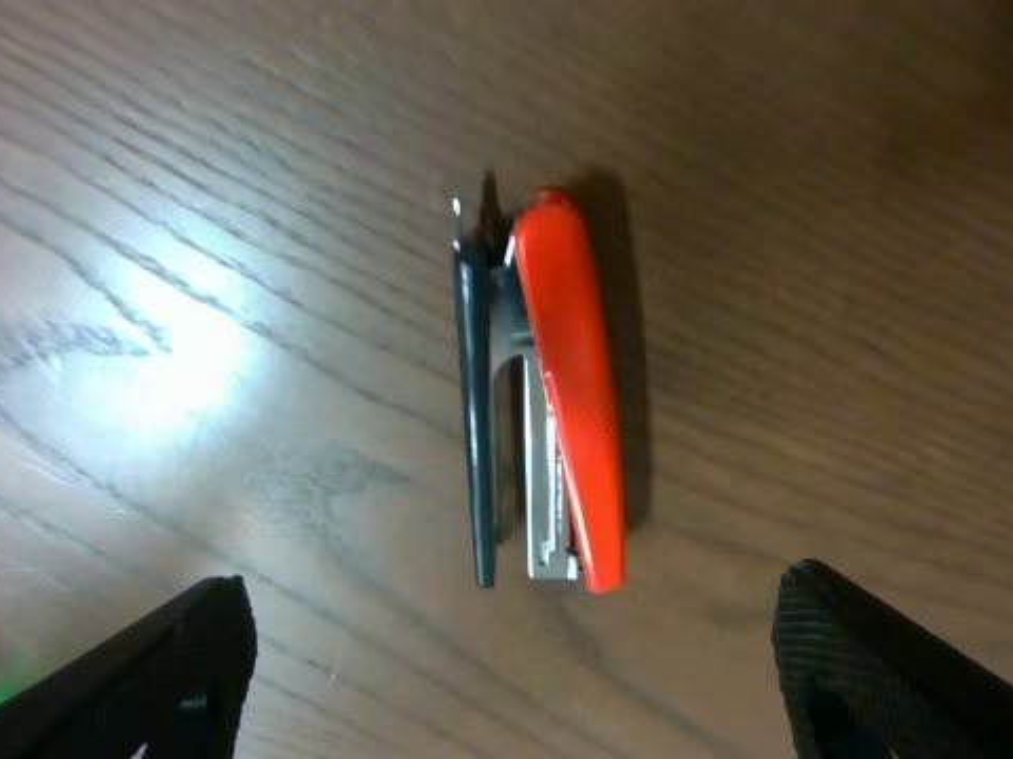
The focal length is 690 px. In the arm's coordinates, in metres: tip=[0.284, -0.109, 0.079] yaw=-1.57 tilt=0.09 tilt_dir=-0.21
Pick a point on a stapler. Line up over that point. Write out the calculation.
Stapler: pixel (562, 391)
Going straight down, the gripper lands at: (500, 412)
Error right in the picture ≈ 0.014 m
Error up in the picture ≈ 0.008 m
Picture right, in the arm's axes = (cos(yaw), sin(yaw)) = (cos(-1.57), sin(-1.57)) = (0.001, -1.000)
Picture up, in the arm's axes = (-sin(yaw), cos(yaw)) = (1.000, 0.001)
Move = error right × picture right + error up × picture up = 0.014 × (0.001, -1.000) + 0.008 × (1.000, 0.001) = (0.008, -0.014) m
New position = tip + move = (0.284, -0.109) + (0.008, -0.014) = (0.292, -0.123) m
Length of the move = √(0.008² + (-0.014)²) = 0.016 m
Lined up before the move (within 0.02 m)? 0.016 < 0.02, so yes
